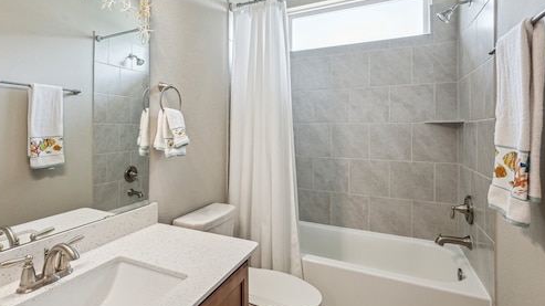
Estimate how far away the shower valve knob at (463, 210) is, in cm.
173.3
